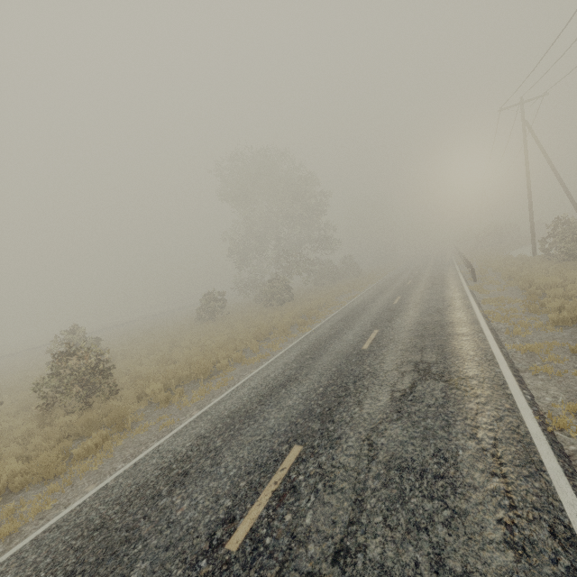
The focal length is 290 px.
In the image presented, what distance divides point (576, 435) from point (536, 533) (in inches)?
89.6

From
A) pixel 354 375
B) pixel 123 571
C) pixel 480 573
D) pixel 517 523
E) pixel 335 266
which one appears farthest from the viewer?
pixel 335 266

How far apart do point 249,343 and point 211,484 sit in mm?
10140

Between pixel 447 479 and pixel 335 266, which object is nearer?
pixel 447 479

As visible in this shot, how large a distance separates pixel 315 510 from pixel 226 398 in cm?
512

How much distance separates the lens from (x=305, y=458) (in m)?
4.89

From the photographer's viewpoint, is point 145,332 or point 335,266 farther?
point 335,266

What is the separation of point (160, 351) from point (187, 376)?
6990 millimetres

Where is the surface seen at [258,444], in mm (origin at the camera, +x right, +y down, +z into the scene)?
(-589, 3034, 5629)

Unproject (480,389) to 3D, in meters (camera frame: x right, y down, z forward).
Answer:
(3.98, 2.09, 6.00)

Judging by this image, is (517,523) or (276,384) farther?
(276,384)

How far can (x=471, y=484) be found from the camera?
3.78 metres

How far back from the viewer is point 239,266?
112 ft

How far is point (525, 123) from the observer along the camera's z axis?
2181 centimetres

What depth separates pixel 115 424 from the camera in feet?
28.9

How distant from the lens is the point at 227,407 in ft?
25.3

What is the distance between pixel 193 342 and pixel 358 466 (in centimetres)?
1590

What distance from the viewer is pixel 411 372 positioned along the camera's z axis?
23.9 ft

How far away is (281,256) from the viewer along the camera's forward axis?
33.2 metres

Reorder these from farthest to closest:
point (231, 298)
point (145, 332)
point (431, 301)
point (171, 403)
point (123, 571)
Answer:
point (231, 298) → point (145, 332) → point (431, 301) → point (171, 403) → point (123, 571)

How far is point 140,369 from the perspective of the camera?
14.1 meters
